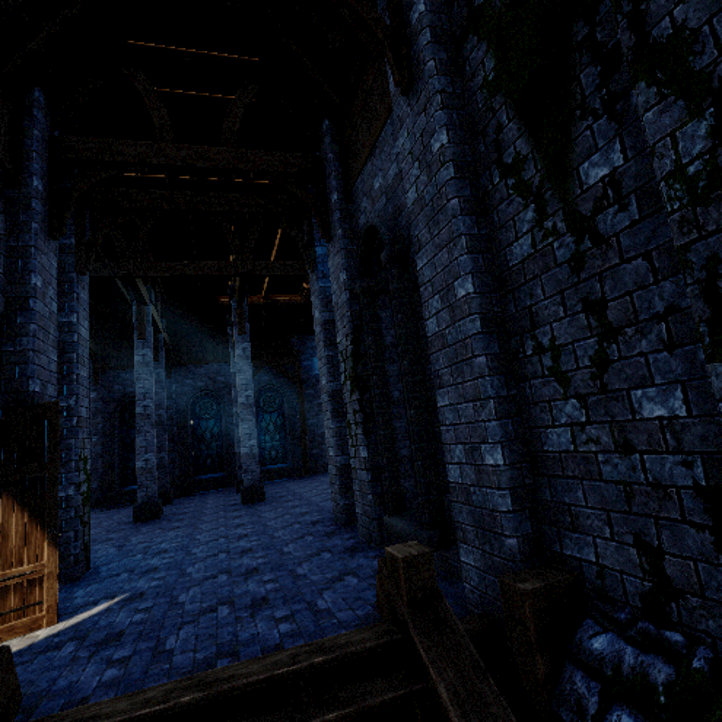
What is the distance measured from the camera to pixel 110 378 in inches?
862

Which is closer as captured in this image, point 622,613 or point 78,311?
point 622,613

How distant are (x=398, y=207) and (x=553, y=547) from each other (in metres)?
4.41

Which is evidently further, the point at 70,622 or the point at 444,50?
the point at 70,622

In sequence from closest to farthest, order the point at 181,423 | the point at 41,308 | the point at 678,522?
the point at 678,522
the point at 41,308
the point at 181,423

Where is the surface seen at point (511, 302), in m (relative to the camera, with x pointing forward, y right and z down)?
(3.95, 1.31, -0.51)

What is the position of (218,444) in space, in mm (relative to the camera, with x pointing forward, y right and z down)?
(23042, -6792, 3917)

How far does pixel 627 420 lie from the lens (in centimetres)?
290

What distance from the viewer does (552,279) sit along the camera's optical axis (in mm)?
3440

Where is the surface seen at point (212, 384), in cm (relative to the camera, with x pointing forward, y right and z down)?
(2305, -713, 106)

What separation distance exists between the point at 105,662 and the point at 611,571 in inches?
177

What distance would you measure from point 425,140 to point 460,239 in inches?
49.8

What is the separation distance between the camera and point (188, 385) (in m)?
22.7

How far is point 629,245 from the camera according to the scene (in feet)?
9.04

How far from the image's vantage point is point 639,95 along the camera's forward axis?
2.27m

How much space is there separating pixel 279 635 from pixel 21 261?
5.95 metres

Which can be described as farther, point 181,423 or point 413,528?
point 181,423

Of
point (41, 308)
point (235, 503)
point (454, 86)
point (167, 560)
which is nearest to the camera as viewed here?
point (454, 86)

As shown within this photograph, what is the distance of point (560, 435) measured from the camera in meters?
3.51

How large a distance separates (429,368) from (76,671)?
14.7ft

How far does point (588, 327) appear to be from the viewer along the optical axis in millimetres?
3136

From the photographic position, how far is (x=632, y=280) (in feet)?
9.06

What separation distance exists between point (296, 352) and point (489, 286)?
20280 millimetres
